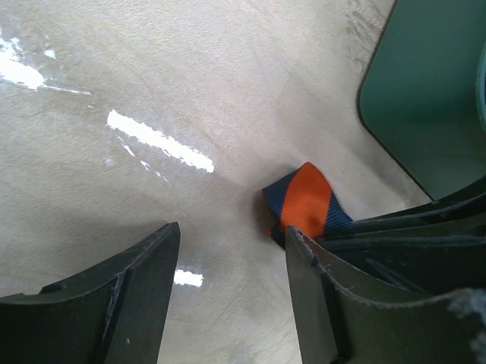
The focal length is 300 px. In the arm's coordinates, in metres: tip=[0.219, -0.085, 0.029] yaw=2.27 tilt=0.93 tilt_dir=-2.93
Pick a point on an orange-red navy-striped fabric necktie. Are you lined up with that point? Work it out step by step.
Orange-red navy-striped fabric necktie: pixel (301, 200)
Where the gripper would land, going straight down: (211, 225)
Error right in the picture ≈ 0.039 m
Error up in the picture ≈ 0.015 m
Picture right, in the arm's axes = (cos(yaw), sin(yaw)) = (cos(2.27), sin(2.27)) = (-0.644, 0.765)
Picture up, in the arm's axes = (-sin(yaw), cos(yaw)) = (-0.765, -0.644)
Move = error right × picture right + error up × picture up = 0.039 × (-0.644, 0.765) + 0.015 × (-0.765, -0.644) = (-0.037, 0.020) m
Goal = tip + move = (0.219, -0.085) + (-0.037, 0.020) = (0.182, -0.065) m
Distance to move = √((-0.037)² + 0.020²) = 0.042 m
Lined up (within 0.02 m)? 0.042 ≥ 0.02, so no
